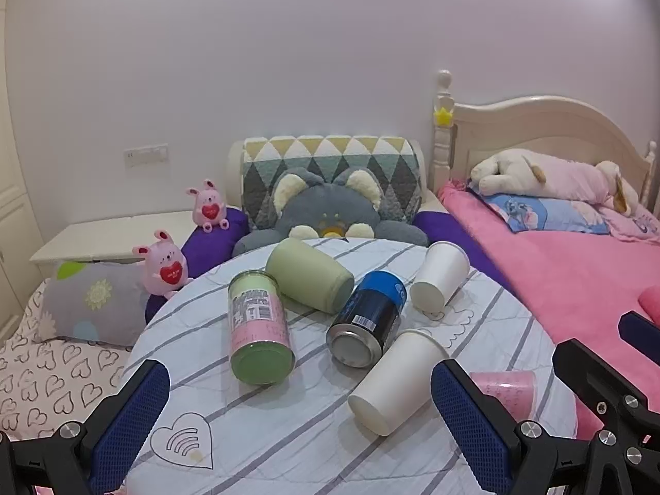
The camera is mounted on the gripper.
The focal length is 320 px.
A curtain is raised over the photo from its bottom edge. Which of the grey plush cat or the blue-black can at [370, 316] gets covered first?
the blue-black can
Which is horizontally closer to the left edge of the image, the blue-black can at [370, 316] or the plush dog?
the blue-black can
Suppose a sound pulse were emitted from the camera. Which would it hit sooner, the blue-black can at [370, 316] or the grey plush cat?
the blue-black can
With +z pointing forward from the camera, does the plush dog have the greater z coordinate compared with the blue-black can at [370, 316]?
yes
Seen from the camera, is the motion right or left when the hand shifts sideways from where the grey plush cat is to where the pink cup at [509, 393] is?
right
First claim: the grey plush cat is nearer the camera than the pink-green can at [260, 326]. Second claim: the pink-green can at [260, 326] is nearer the camera than the grey plush cat. Which is true, the second claim or the first claim?
the second claim
